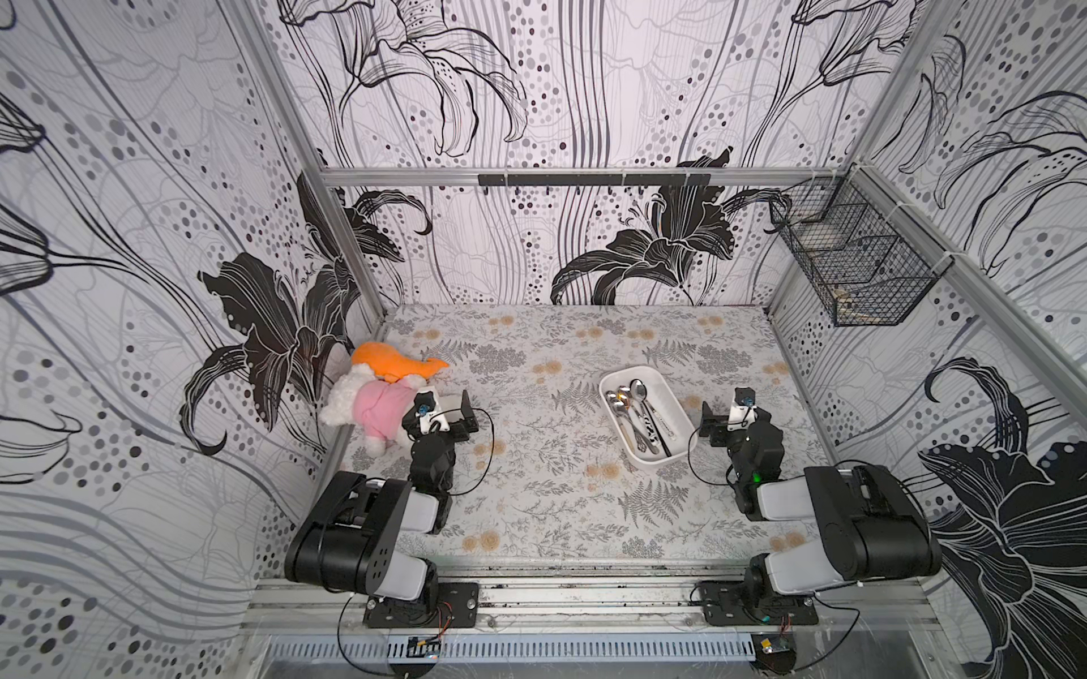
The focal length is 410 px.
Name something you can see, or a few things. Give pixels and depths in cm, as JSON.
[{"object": "silver spoon white doraemon handle", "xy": [616, 404], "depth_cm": 99.9}, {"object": "silver spoon spotted handle", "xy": [649, 429], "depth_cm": 95.8}]
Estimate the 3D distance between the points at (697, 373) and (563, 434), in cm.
40.0
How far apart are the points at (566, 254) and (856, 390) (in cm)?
77.0
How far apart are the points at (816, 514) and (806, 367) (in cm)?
72.5
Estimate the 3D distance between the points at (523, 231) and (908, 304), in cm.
82.8
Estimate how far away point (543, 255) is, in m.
1.139
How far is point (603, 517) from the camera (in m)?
0.857
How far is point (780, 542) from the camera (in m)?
0.823
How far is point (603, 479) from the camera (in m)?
0.911
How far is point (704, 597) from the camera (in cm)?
75.2
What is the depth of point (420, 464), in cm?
67.5
